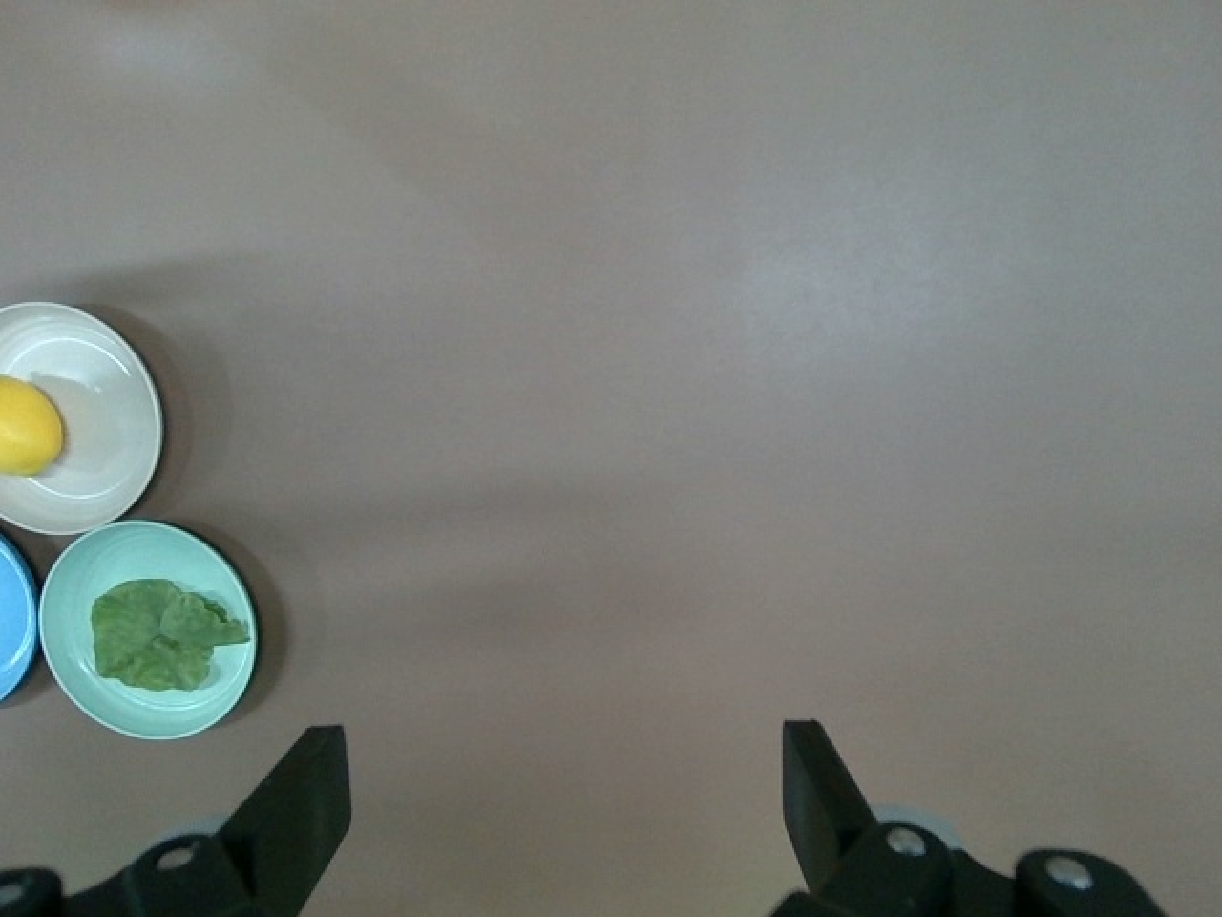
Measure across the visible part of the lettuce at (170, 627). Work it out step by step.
Actual size ≈ 9.7 cm
Edge pixels: (170, 581), (170, 688)
Size in pixels = 688 - 581 = 107 px
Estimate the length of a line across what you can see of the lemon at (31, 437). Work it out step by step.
Actual size ≈ 7.4 cm
Edge pixels: (31, 384), (31, 474)
Size in pixels = 474 - 384 = 90 px
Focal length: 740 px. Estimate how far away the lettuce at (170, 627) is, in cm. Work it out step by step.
Distance = focal length * actual size / size in pixels = 740 * 9.7 / 107 = 67.1 cm
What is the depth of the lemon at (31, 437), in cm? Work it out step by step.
Distance = focal length * actual size / size in pixels = 740 * 7.4 / 90 = 60.8 cm
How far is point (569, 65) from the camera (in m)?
0.570
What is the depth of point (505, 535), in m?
0.622
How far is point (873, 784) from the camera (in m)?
0.623
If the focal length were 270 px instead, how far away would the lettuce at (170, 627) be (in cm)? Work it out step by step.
Distance = focal length * actual size / size in pixels = 270 * 9.7 / 107 = 24.5 cm
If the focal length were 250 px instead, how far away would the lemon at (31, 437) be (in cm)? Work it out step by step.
Distance = focal length * actual size / size in pixels = 250 * 7.4 / 90 = 20.6 cm
